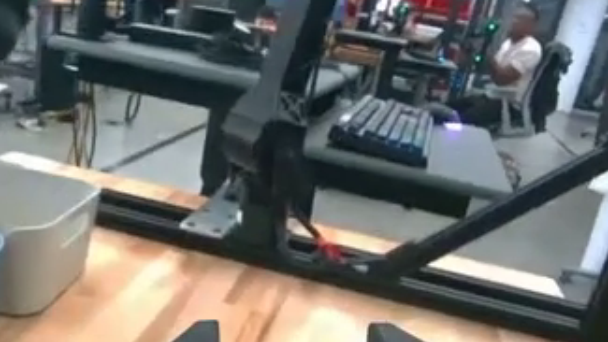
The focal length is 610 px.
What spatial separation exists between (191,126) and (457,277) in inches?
155.80

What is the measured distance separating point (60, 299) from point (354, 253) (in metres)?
0.317

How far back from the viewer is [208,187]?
284.1cm

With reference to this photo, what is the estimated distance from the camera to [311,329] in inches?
21.10

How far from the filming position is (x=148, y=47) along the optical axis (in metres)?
1.078

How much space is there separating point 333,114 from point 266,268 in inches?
21.64

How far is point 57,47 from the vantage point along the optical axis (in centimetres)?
100.0

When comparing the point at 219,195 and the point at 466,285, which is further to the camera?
the point at 219,195

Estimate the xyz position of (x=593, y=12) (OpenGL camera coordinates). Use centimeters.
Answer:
(205.2, 111.5, -470.7)

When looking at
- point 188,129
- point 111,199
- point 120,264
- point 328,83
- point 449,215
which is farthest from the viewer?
point 188,129

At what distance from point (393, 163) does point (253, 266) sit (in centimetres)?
35.7

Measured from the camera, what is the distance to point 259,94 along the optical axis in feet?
2.002

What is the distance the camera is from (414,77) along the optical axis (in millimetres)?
3851

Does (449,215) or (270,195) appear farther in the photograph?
(449,215)

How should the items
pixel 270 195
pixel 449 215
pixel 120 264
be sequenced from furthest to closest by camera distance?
pixel 449 215 > pixel 270 195 > pixel 120 264

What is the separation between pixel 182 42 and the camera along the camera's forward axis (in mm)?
1139

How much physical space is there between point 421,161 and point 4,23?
65.5 centimetres

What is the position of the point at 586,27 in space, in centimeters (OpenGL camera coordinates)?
(200.5, 101.1, -470.4)

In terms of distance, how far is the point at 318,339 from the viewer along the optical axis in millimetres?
520

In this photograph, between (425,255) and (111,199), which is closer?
(425,255)

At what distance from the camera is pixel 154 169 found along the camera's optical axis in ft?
11.325

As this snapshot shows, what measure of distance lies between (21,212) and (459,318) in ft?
1.462

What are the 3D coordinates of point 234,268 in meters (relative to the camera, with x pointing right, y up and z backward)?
(-0.073, -0.102, -0.627)
